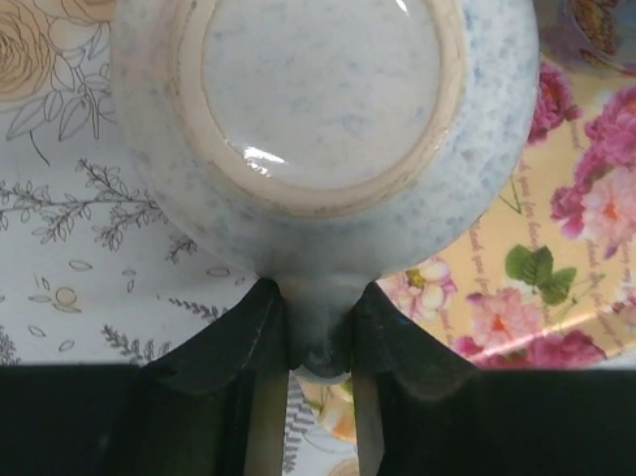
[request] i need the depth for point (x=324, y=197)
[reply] approximately 94 mm
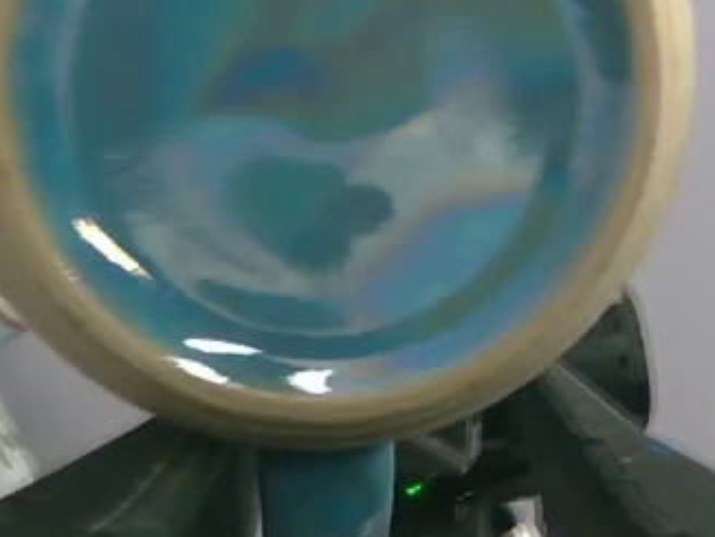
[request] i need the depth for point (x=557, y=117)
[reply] approximately 107 mm
